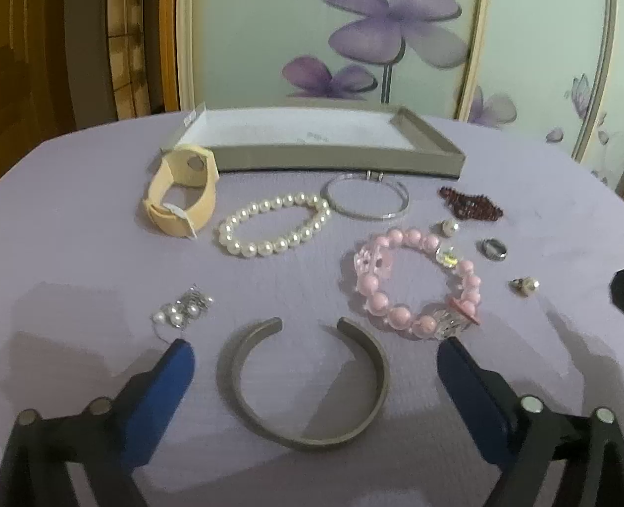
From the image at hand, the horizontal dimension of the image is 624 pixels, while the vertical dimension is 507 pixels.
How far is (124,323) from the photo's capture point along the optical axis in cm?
13.7

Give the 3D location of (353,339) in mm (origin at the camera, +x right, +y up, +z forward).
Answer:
(20, -41, 142)

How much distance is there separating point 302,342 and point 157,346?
0.235 feet

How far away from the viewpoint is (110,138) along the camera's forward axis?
0.35 metres

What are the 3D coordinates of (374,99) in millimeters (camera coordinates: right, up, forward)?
(178, 443, 780)

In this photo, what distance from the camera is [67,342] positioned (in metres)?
0.12

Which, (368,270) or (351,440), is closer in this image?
(351,440)

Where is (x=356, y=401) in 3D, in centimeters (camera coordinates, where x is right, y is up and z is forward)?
(1.9, -6.3, 11.7)

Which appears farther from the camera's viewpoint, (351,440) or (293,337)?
(293,337)

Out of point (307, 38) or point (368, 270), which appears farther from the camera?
point (307, 38)

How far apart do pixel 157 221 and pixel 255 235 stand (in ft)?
0.23

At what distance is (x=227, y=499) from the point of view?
82 millimetres

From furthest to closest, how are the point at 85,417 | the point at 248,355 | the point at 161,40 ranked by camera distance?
the point at 161,40 > the point at 248,355 > the point at 85,417

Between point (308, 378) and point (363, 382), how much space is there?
2.5cm

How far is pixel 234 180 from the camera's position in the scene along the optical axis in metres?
0.25

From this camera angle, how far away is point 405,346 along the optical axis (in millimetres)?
139

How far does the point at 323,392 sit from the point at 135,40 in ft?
11.33

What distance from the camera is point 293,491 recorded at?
8.7 cm

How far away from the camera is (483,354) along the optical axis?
0.14 m

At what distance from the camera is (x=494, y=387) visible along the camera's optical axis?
2.83 inches

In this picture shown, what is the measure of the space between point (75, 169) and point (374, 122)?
41.1cm

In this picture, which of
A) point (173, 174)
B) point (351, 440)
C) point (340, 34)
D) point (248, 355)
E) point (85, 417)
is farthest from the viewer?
point (340, 34)

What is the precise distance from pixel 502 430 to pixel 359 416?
0.215ft
